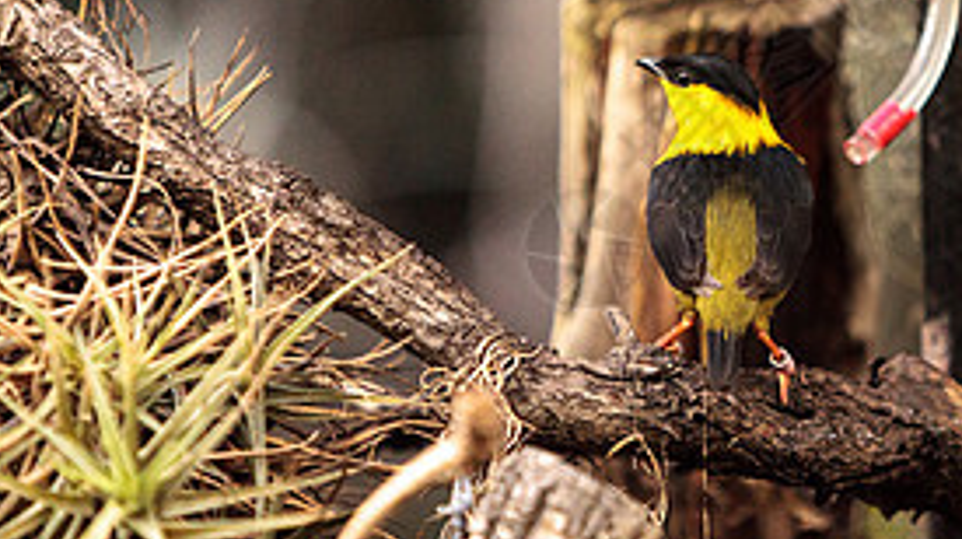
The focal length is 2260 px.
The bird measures 4 cm across.
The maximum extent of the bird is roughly 9 cm.
